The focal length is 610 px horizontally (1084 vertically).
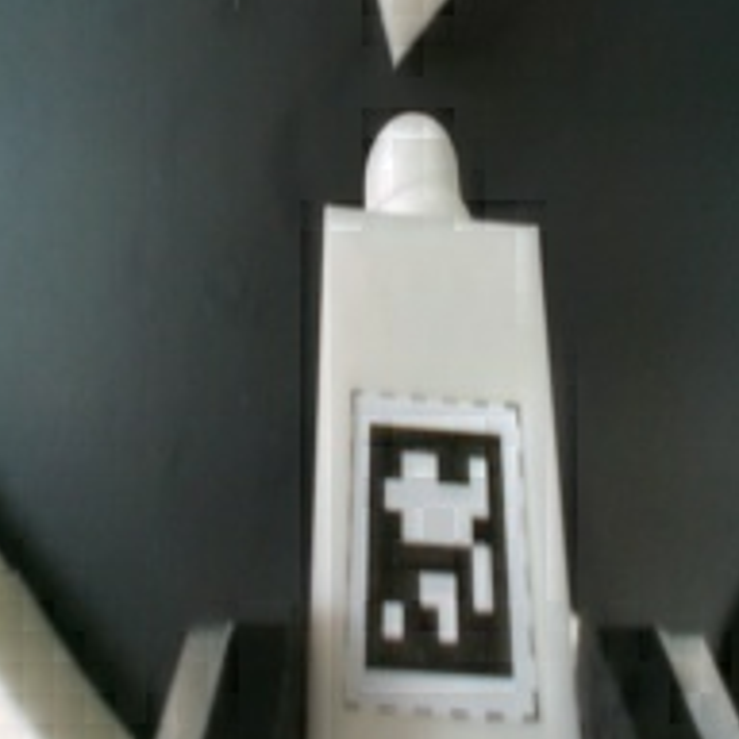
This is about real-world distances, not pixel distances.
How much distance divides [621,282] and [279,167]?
4.43 inches

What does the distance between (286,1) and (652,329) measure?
0.435 feet

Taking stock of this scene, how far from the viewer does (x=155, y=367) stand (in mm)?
202

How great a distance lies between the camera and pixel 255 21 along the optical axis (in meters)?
0.20

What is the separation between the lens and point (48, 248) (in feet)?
0.67

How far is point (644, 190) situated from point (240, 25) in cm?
13.5

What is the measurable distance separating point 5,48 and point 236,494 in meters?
0.12

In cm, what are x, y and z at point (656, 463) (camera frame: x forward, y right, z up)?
(18.8, 9.0, -1.7)

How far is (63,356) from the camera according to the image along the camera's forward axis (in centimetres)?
20.4

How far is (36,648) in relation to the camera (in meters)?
0.19

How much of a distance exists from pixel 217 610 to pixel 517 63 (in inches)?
5.45

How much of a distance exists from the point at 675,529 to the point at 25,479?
0.21 m

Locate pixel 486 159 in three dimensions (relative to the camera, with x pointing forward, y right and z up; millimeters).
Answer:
(195, 38, 38)

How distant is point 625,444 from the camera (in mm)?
189

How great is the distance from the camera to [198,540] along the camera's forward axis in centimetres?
19.9

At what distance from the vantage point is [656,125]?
7.52 inches

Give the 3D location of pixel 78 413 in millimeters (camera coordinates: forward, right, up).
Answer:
(203, -94, -8)

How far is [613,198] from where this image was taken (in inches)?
7.53
